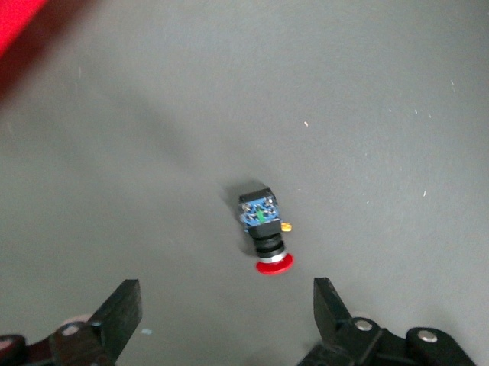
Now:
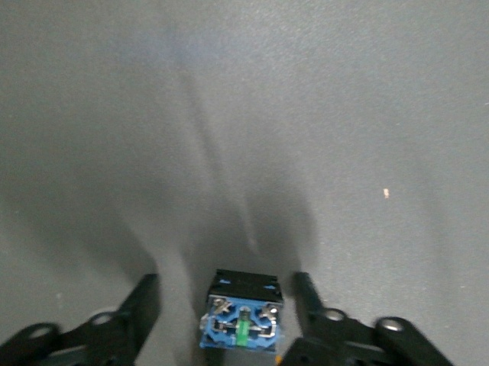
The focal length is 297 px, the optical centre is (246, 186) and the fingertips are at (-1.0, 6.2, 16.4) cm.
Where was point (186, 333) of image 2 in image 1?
[237, 232]
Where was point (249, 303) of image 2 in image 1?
[258, 201]
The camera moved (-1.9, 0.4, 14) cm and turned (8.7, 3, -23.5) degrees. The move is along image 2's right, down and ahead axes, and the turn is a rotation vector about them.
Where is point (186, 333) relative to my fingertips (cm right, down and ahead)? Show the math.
Match in image 1: (237, 232)
Lens distortion: small
With the camera's turn undone = (237, 232) rotated by (-8.7, -3, 23.5) degrees = (194, 268)
Shift in y = 268 - 333 = -65 px
Pixels from centre = 268 - 186 = 82 px
Depth = (focal length × move down - pixels from centre × move ahead) / shift = (297 × 0.4 - 82 × 14) / (-65) = (118.8 - 1148) / (-65) = -1029.2 / (-65) = 15.8 cm
Right of the camera = (x - centre x) × depth / focal length = (186 - 246) × 15.8 / 297 = -3.2 cm
Down from the camera = (y - centre y) × depth / focal length = (333 - 186) × 15.8 / 297 = 7.8 cm
Offset = (right, down, depth) - fingertips = (-3.2, 7.8, 15.8) - (-1.0, 6.2, 16.4) = (-2.2, 1.6, -0.6) cm
Between the fingers? maybe
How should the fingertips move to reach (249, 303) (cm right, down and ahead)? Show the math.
Match in image 1: (258, 201)
Lens distortion: small
With the camera's turn undone = (258, 201) rotated by (-8.7, -3, 23.5) degrees = (227, 246)
Shift in y = 246 - 303 = -57 px
Pixels from centre = 246 - 186 = 60 px
Depth = (focal length × move down - pixels from centre × move ahead) / shift = (297 × 0.4 - 60 × 14) / (-57) = (118.8 - 840) / (-57) = -721.2 / (-57) = 12.7 cm
Right of the camera = (x - centre x) × depth / focal length = (249 - 246) × 12.7 / 297 = 0.1 cm
Down from the camera = (y - centre y) × depth / focal length = (303 - 186) × 12.7 / 297 = 5.0 cm
Offset = (right, down, depth) - fingertips = (0.1, 5.0, 12.7) - (-1.0, 6.2, 16.4) = (1.1, -1.2, -3.7) cm
Between the fingers? maybe
